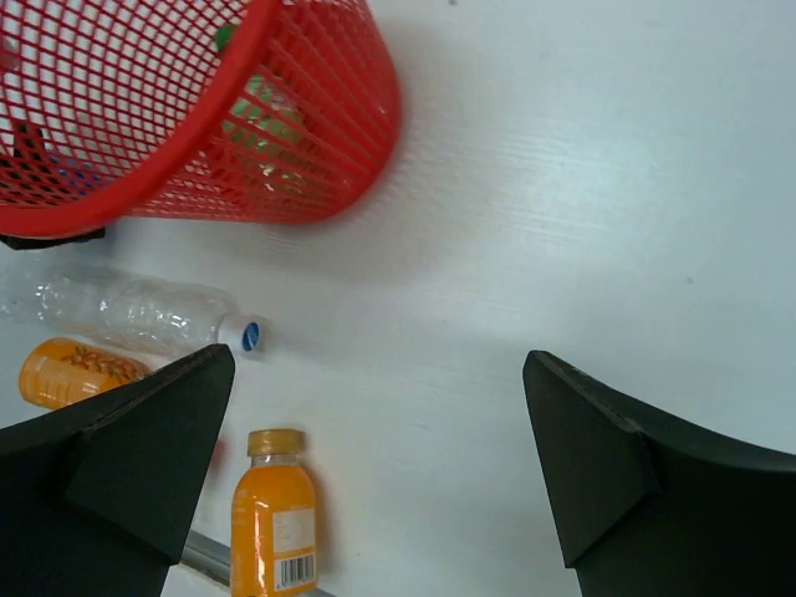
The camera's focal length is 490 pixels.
Lateral offset direction of the orange bottle located at (x=275, y=562) relative to the TCP: left or right? Tell me briefly. -> Confirmed: left.
What is the depth value of the orange bottle located at (x=275, y=562) in cm? A rough figure will do. Tell me briefly. -> About 34 cm.
